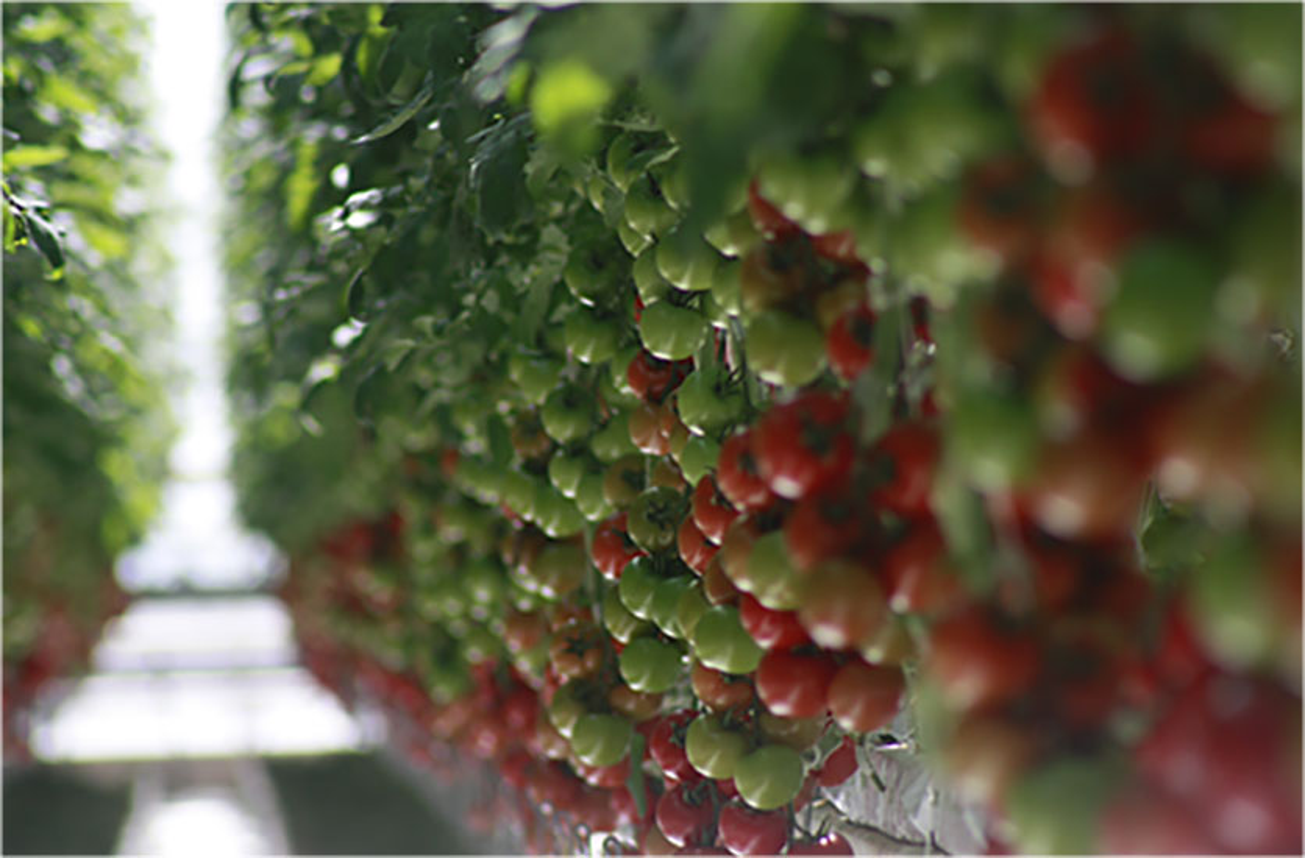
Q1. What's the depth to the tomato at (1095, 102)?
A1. about 27.6 inches

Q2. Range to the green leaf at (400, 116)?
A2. about 50.4 inches

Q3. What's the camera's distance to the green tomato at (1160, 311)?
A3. about 27.0 inches

